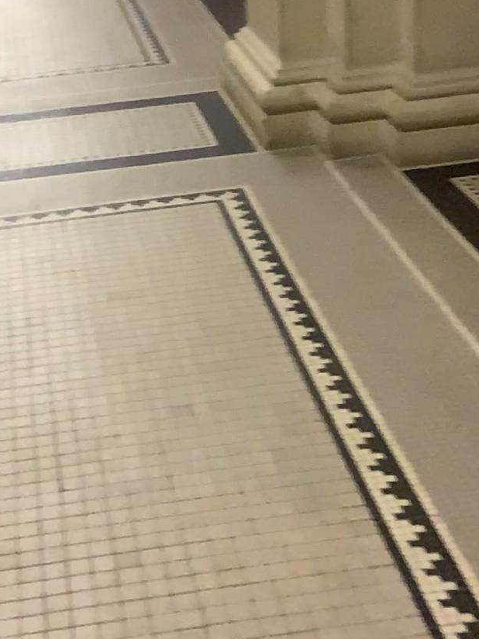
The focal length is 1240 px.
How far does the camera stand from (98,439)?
2.59m

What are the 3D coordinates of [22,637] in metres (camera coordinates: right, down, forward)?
(-0.36, 0.52, 2.05)

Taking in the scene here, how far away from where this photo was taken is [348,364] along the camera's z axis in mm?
2823

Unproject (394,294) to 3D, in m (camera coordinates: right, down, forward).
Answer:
(0.39, -0.07, 3.14)

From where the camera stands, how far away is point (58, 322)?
3085 mm

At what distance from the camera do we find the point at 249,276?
129 inches

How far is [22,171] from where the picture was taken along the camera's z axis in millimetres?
4137

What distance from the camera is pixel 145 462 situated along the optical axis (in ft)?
8.22

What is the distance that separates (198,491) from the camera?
2.41 m

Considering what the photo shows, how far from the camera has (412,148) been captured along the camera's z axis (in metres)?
4.00

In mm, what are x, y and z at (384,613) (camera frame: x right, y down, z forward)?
(231, 476, 2067)

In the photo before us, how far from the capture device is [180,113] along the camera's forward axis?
181 inches
